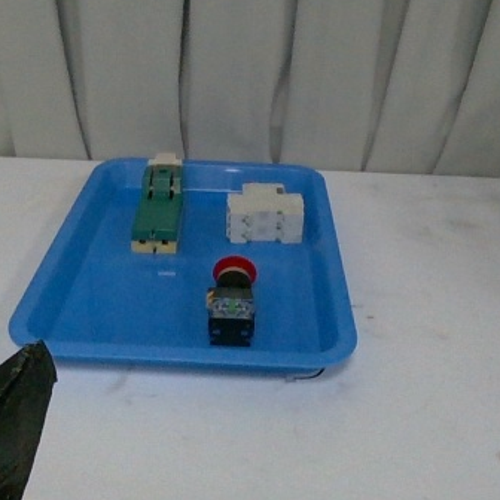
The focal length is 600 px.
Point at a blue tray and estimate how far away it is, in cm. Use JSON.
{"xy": [100, 301], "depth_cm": 52.2}
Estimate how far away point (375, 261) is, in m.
0.585
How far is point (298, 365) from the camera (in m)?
0.430
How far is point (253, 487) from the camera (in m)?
0.369
